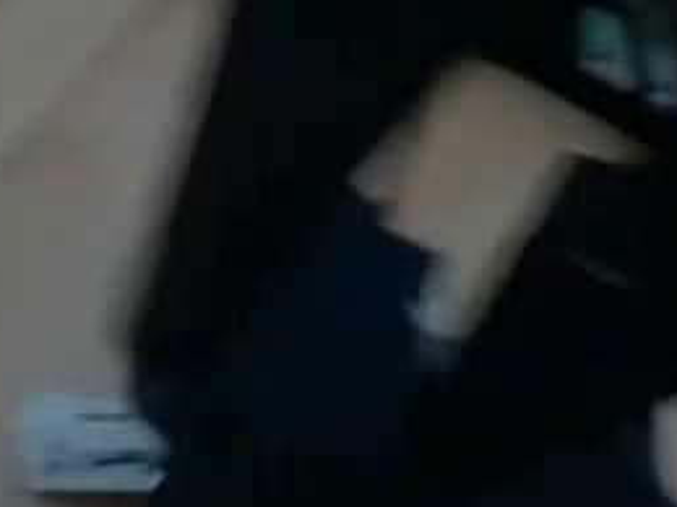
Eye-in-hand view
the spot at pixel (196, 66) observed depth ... 35.4 cm
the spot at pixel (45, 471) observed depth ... 21.6 cm
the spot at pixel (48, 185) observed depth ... 27.9 cm
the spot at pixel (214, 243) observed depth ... 9.7 cm
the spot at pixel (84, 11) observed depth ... 34.6 cm
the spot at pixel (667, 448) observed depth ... 33.1 cm
